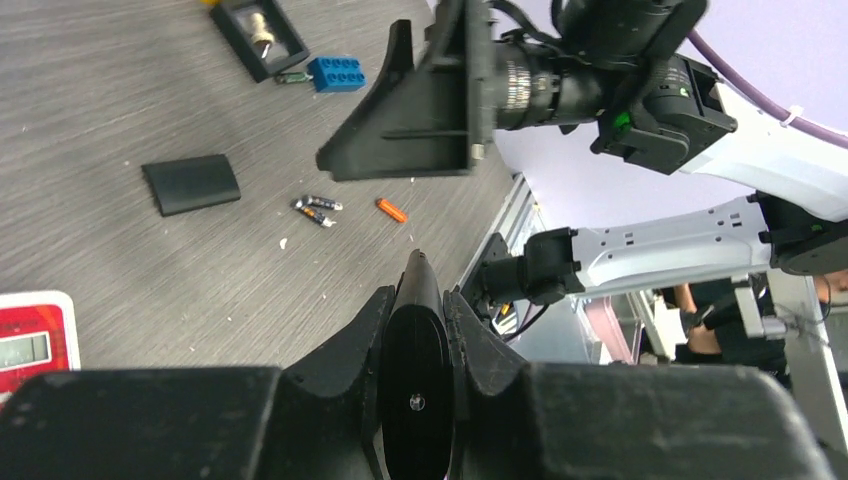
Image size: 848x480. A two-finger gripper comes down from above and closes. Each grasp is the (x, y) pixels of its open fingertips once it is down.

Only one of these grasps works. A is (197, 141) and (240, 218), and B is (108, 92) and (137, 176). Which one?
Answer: A

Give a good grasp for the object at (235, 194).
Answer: [[179, 147], [206, 221]]

